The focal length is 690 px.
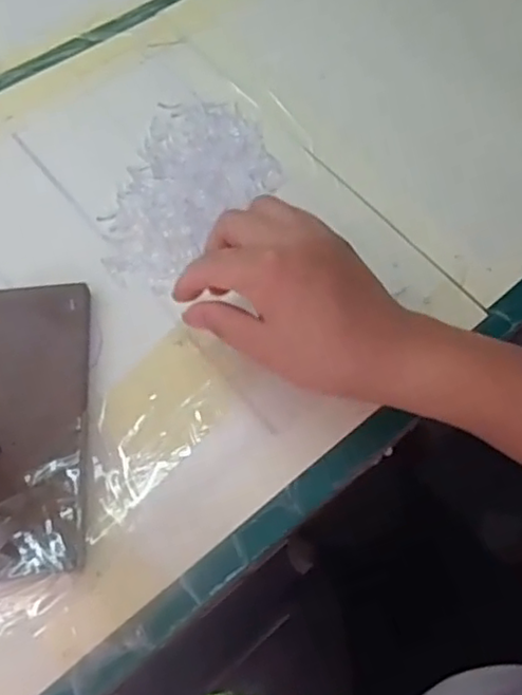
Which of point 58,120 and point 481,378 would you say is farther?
point 58,120

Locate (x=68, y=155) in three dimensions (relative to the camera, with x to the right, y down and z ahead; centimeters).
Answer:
(-12.0, -12.0, 43.0)

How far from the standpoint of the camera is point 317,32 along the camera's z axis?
47.1 cm

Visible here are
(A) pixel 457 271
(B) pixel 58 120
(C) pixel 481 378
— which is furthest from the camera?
(B) pixel 58 120

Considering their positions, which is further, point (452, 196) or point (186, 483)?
point (452, 196)

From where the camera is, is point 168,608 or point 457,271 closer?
point 168,608

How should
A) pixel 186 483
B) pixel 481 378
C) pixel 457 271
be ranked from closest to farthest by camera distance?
pixel 481 378 → pixel 186 483 → pixel 457 271

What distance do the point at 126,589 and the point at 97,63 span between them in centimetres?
33.7

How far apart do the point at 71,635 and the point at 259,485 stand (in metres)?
0.104

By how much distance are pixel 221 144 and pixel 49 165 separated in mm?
107

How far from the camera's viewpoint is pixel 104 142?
43.3 centimetres

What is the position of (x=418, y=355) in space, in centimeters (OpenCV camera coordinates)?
(7.2, 0.3, 30.9)

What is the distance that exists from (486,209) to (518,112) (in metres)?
0.092

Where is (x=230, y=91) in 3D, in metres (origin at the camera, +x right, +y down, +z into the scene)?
(-0.020, -0.171, 0.448)

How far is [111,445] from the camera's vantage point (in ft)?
1.146

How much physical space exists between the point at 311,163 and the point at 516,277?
143 millimetres

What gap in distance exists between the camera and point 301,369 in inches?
12.32

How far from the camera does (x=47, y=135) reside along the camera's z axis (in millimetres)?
437

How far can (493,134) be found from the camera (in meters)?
0.437

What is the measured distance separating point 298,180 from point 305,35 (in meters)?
0.127

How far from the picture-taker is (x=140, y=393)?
36.2 cm

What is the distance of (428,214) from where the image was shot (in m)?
0.405

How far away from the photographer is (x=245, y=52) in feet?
1.526
